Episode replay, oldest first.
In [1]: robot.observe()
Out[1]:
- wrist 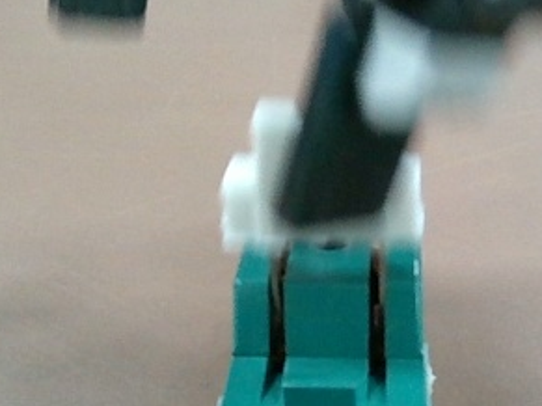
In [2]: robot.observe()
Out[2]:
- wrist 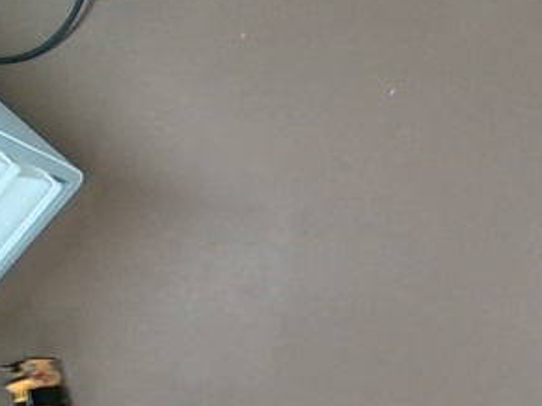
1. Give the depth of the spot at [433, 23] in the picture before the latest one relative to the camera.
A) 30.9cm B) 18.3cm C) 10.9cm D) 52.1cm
C
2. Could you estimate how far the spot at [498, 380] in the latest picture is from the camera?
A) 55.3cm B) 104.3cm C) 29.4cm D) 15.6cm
A
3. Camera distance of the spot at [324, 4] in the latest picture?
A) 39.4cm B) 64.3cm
B
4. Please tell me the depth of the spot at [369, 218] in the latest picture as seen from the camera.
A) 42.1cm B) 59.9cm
B
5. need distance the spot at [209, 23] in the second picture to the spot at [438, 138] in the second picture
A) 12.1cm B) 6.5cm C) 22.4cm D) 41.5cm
C
